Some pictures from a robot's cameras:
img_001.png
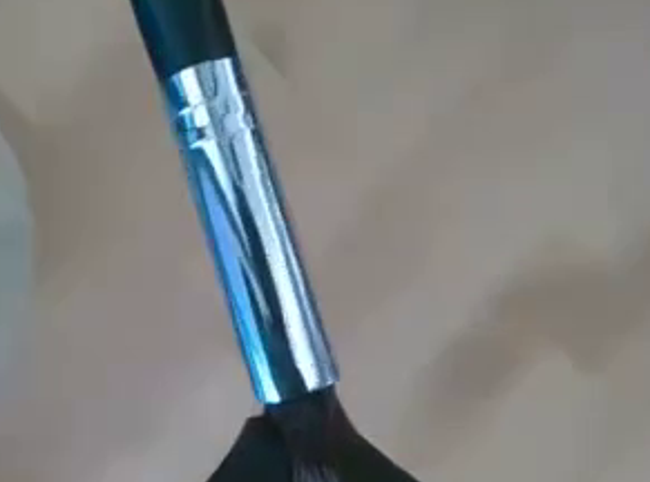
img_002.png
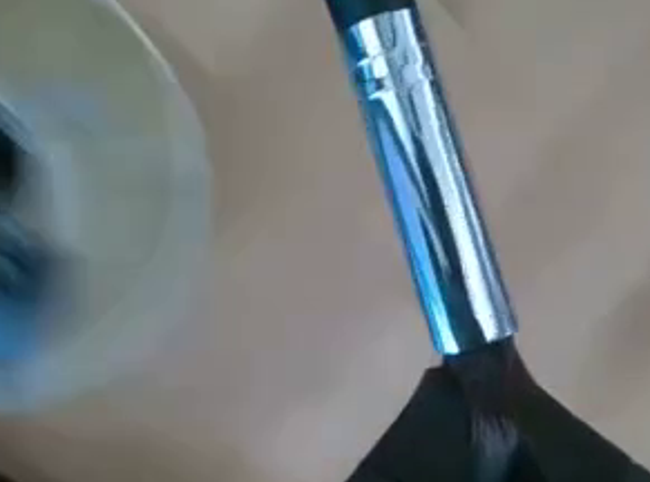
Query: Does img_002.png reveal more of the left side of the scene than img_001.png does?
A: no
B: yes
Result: B
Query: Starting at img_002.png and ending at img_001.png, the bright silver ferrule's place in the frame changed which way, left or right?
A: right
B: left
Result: B
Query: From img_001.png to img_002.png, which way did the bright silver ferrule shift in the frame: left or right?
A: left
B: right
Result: B
